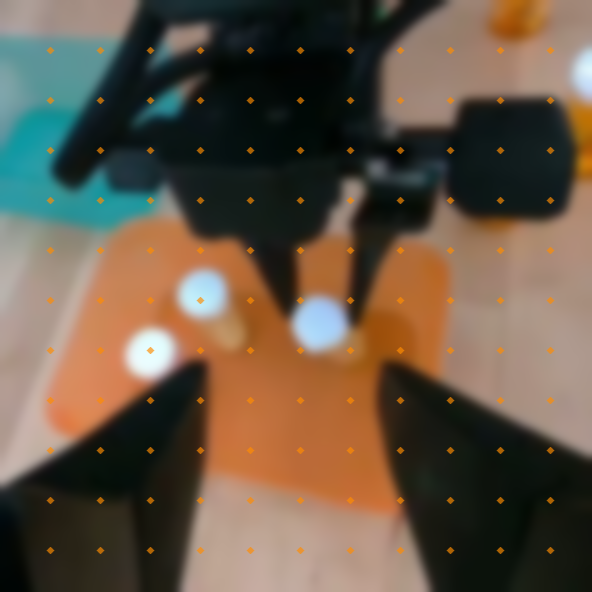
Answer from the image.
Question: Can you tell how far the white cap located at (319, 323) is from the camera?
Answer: 10.3 inches

